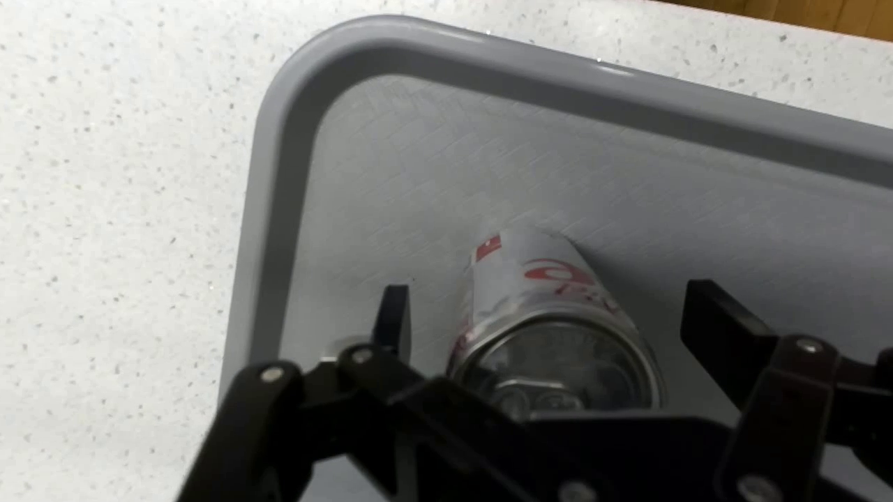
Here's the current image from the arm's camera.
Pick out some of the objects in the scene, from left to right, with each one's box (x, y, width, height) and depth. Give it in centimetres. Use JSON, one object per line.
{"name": "gray plastic tray", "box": [221, 17, 672, 405], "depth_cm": 22.0}
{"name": "white soda can", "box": [447, 229, 218, 191], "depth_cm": 12.7}

